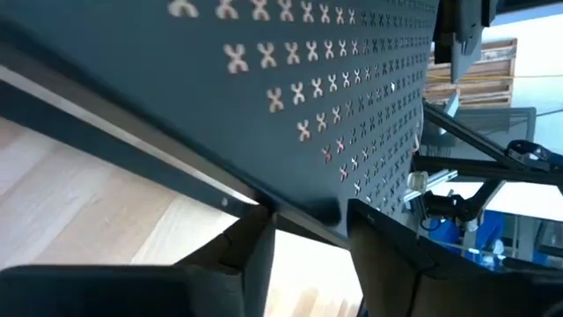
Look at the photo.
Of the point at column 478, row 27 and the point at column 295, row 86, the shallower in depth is the point at column 295, row 86.
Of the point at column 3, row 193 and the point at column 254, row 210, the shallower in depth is the point at column 254, row 210.
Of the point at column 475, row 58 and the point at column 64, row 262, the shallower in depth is the point at column 64, row 262.
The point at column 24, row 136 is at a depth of 14.5 cm.
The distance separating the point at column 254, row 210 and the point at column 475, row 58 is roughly 132.8 cm.
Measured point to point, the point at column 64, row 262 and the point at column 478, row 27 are 53.2 cm apart.
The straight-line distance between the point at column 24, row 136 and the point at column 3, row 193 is 2.9 cm.
